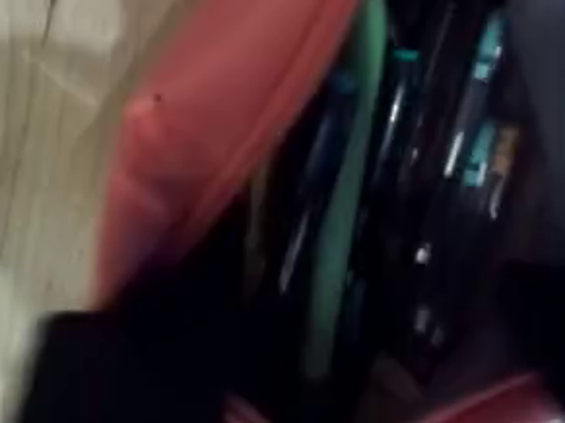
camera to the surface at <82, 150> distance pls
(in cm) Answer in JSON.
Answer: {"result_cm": 21.8}
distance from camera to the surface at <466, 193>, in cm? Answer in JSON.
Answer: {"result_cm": 21.9}
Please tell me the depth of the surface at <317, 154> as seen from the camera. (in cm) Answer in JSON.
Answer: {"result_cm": 21.2}
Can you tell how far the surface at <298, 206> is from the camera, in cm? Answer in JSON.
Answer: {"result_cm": 21.3}
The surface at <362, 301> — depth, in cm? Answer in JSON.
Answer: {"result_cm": 22.2}
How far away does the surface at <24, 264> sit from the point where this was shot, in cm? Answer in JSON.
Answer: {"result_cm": 22.5}
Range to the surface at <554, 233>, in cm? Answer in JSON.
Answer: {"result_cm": 20.5}
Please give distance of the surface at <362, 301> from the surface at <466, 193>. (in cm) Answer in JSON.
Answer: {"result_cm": 4.5}
